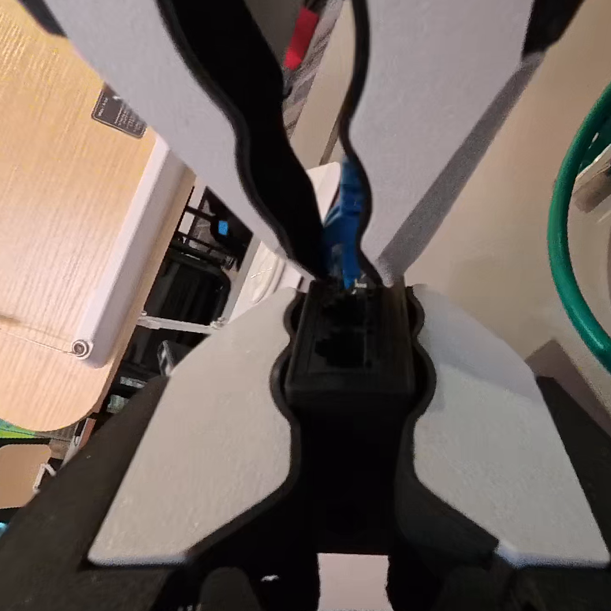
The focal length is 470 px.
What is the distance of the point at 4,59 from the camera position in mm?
363

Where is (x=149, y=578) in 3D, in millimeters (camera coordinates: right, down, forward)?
(-20, 35, 60)

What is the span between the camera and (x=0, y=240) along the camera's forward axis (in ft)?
1.181

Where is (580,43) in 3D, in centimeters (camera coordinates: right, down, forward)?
(11.9, -11.1, 19.4)

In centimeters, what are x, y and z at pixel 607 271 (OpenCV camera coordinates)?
(10.0, -1.1, 14.3)

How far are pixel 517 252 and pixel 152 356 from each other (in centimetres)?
173.9

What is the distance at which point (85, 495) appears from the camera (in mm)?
72

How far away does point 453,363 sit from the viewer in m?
0.093

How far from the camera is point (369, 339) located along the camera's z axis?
0.310 ft

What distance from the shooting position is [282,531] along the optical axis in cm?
7.1

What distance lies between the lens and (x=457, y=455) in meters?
0.072

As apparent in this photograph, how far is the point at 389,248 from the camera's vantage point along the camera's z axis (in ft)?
0.282

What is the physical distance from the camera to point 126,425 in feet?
0.278
